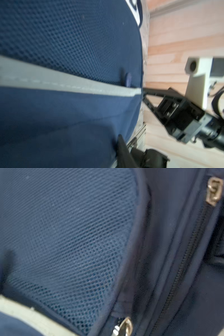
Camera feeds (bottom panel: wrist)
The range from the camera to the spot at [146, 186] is 9.2 cm.
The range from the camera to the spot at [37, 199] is 13.0 cm.
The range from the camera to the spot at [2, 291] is 13.0 cm.
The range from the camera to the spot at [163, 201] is 10.1 cm.
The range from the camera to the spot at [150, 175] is 10.7 cm.
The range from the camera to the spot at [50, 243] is 11.5 cm.
